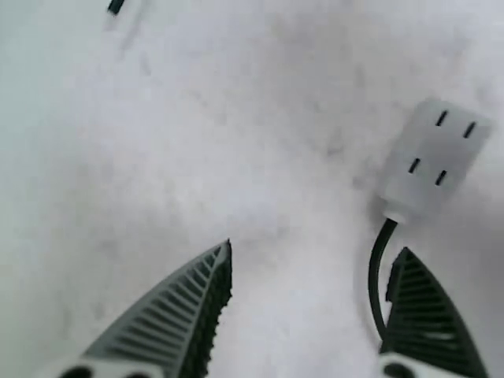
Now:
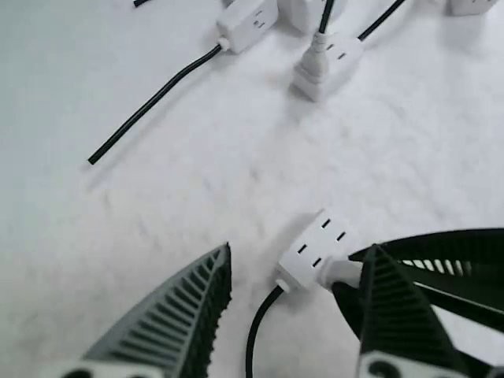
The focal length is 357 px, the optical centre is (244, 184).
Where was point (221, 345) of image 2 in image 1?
[326, 234]
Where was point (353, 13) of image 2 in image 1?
out of view
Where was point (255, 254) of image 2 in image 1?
[361, 121]
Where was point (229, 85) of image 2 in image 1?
out of view
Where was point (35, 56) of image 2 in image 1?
out of view
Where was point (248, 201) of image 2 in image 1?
[345, 48]
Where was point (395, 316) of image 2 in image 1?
on the gripper
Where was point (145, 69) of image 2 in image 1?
out of view
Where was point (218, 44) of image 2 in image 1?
out of view
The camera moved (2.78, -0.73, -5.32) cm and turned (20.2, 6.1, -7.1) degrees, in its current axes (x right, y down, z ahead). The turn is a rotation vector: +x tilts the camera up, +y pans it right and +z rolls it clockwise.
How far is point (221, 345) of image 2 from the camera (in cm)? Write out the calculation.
In image 1: (326, 234)
Lens distortion: small
With the camera's turn undone = (326, 234) rotated by (-20.2, -6.1, 7.1) degrees = (278, 382)
Parallax in x = 278 − 221 = 57 px
Pixels from centre = 278 − 244 = 34 px
Depth = (focal length × move right − pixels from centre × move ahead) / parallax = (357 × 2.78 − 34 × (-5.32)) / 57 = (992.46 − (-180.88)) / 57 = 1173.34 / 57 = 20.6 cm
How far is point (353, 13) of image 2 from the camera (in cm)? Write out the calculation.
In image 1: out of view, so can't triangulate
Depth ≈ 25.2 cm
